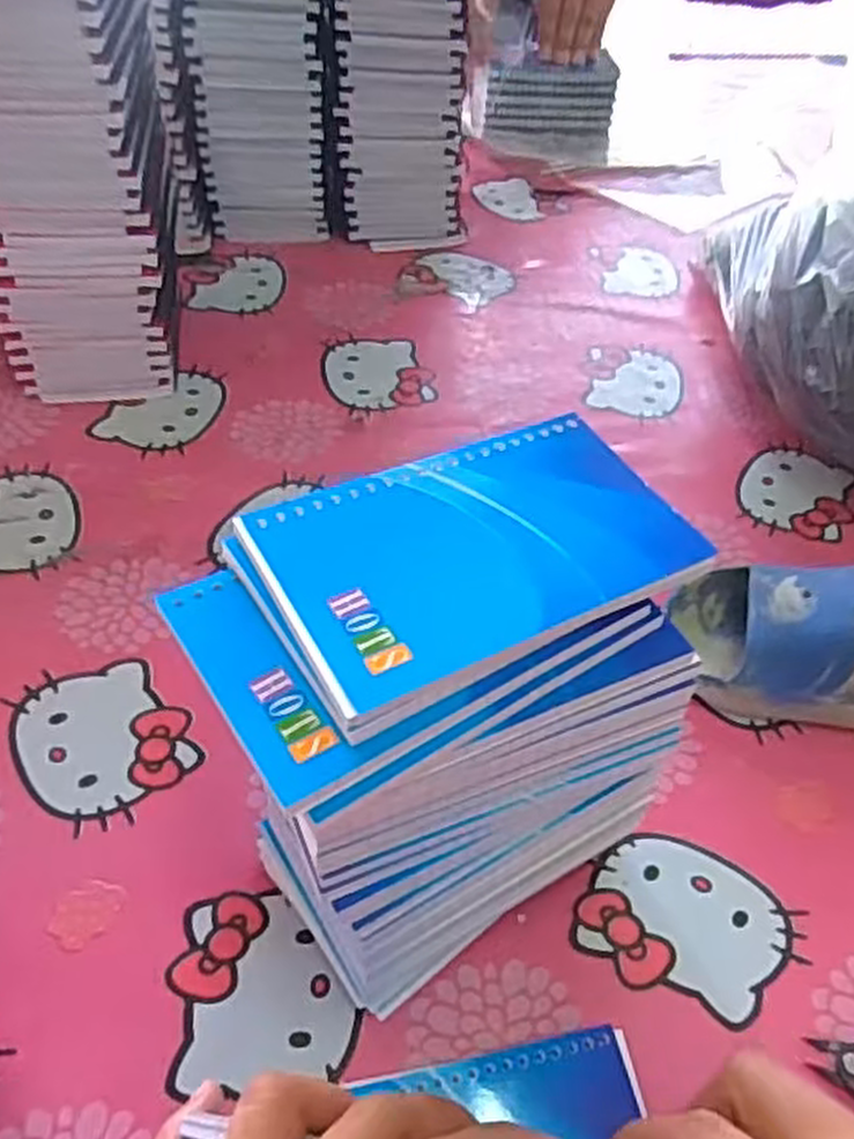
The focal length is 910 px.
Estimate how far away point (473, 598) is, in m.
0.283
